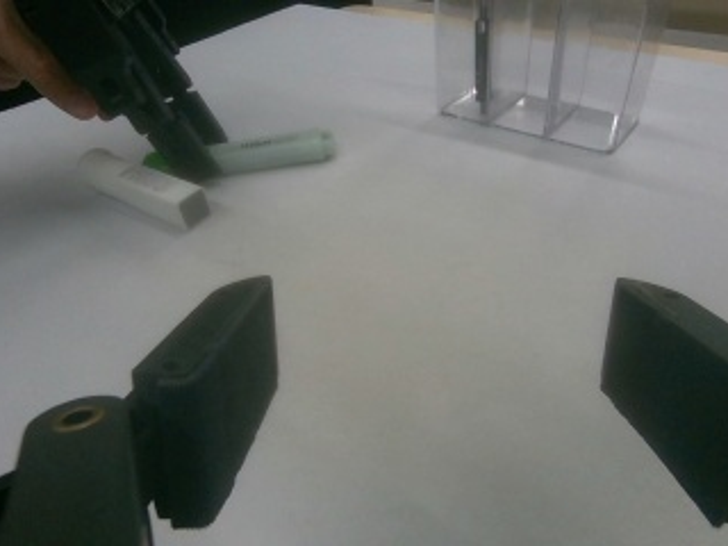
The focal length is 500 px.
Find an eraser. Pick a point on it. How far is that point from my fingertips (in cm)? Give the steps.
Where the fingertips would meet: at (434, 302), depth ≈ 11.2 cm
Eraser: at (160, 194), depth ≈ 26.6 cm
Forward = object depth − fingertip depth = 26.6 − 11.2 = 15.4 cm
Right of the fingertips ≈ -13.5 cm
Down from the fingertips ≈ -4.9 cm
Straight-line distance = √(forward² + right² + down²) = √(15.4² + (-13.5)² + (-4.9)²) = 21.1 cm
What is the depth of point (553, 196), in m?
0.273
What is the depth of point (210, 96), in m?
0.412
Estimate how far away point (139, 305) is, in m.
0.231
